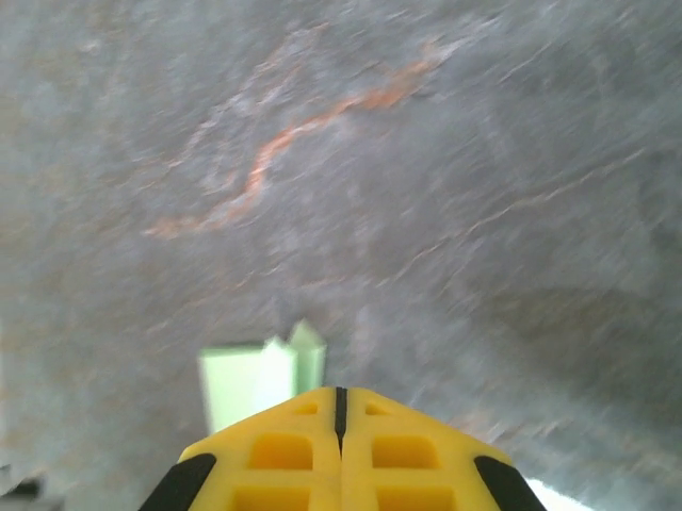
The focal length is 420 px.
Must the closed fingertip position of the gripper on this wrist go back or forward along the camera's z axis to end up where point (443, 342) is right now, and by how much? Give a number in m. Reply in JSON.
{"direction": "forward", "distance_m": 0.021}

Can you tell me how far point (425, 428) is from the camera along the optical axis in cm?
7.2

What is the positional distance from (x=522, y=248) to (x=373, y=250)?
4.4 centimetres

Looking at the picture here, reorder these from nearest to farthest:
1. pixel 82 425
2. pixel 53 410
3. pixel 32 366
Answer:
pixel 82 425
pixel 53 410
pixel 32 366

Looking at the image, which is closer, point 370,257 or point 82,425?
point 370,257

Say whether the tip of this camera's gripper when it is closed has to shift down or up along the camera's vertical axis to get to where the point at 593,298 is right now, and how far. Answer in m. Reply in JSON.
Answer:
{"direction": "up", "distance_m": 0.025}

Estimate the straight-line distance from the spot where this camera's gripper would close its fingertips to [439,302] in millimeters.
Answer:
39

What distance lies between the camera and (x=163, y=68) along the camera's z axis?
0.633 feet

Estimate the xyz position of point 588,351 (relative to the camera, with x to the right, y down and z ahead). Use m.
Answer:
(0.054, 0.022, 0.092)

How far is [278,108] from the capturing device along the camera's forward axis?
0.147m

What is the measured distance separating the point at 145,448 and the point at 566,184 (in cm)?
26.6

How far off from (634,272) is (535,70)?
49 mm

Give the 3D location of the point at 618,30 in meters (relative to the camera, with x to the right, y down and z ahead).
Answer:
(0.055, -0.045, 0.083)

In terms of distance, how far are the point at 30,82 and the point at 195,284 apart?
0.255 meters

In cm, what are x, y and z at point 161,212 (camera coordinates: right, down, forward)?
(-9.1, -2.0, 20.6)

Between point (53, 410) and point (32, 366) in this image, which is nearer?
point (53, 410)

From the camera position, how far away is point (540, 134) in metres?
0.094

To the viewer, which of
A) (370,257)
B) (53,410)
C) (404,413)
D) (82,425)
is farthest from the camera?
(53,410)

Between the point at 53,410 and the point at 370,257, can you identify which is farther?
the point at 53,410

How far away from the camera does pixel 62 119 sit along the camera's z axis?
280mm

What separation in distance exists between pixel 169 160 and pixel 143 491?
0.206 m

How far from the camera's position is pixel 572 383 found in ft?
0.311

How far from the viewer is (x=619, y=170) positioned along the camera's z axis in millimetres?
85

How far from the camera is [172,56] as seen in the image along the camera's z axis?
18.7 cm

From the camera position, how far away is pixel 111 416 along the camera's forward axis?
0.907ft

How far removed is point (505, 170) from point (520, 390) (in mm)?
54

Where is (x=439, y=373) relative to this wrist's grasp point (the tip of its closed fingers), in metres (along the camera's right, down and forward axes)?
(0.026, -0.001, 0.023)
